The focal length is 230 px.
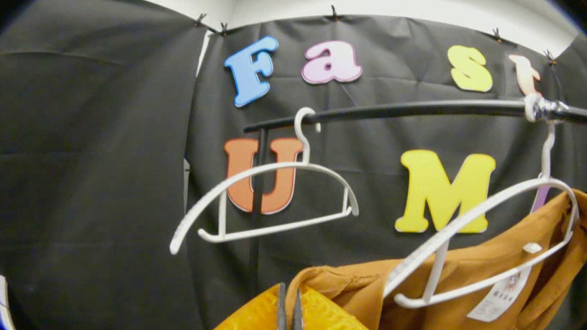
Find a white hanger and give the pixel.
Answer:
(480, 245)

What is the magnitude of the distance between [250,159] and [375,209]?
0.46 meters

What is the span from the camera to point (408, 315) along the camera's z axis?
0.443ft

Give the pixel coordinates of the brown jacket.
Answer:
(467, 324)

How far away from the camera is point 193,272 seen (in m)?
0.79

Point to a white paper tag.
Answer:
(498, 295)

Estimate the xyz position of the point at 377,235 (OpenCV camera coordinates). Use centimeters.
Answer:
(25.8, 24.0, 63.9)

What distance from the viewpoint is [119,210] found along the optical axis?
1.930 ft

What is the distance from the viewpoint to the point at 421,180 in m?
0.61

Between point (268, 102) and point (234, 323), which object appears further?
point (268, 102)

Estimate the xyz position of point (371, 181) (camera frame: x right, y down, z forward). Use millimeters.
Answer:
(239, 54, 673)

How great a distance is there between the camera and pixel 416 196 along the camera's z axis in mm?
608

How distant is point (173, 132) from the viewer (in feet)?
2.61

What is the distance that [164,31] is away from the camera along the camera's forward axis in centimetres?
71.6

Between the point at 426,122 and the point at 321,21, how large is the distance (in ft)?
2.19

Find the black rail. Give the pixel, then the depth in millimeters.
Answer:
(408,110), 217 millimeters

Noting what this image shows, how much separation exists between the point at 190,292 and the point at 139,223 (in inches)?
15.89

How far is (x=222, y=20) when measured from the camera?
99.6cm

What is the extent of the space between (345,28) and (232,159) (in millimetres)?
775

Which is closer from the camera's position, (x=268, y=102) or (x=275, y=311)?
(x=275, y=311)

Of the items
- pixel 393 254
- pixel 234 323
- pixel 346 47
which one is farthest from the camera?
pixel 346 47
